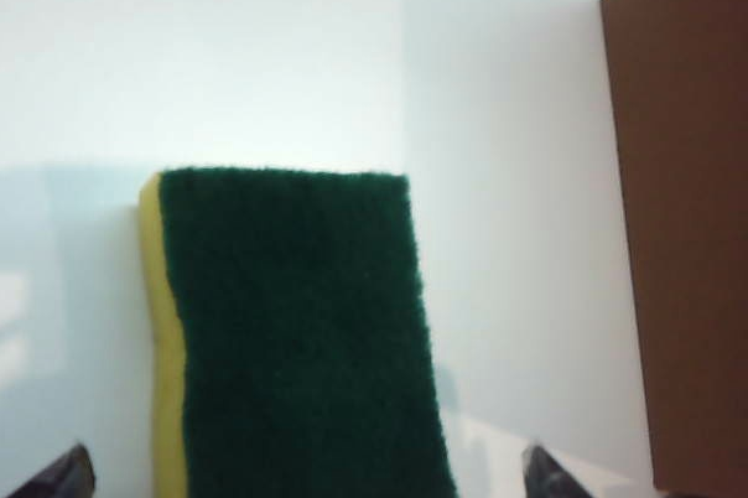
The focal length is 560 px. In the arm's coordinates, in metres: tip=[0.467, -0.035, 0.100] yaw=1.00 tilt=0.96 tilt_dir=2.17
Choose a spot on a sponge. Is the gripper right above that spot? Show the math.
Sponge: at (297, 420)
Where the gripper would land: (246, 461)
Error right in the image ≈ 0.011 m
Error up in the image ≈ 0.008 m
Image right, in the arm's axes = (cos(yaw), sin(yaw)) = (cos(1.00), sin(1.00)) = (0.540, 0.841)
Image up, in the arm's axes = (-sin(yaw), cos(yaw)) = (-0.841, 0.540)
Move = error right · image right + error up · image up = 0.011 · (0.540, 0.841) + 0.008 · (-0.841, 0.540) = (-0.001, 0.014) m
Target = tip + move = (0.467, -0.035) + (-0.001, 0.014) = (0.466, -0.021) m
Distance to move = √((-0.001)² + 0.014²) = 0.014 m
Lined up (within 0.02 m)? 0.014 < 0.02, so yes
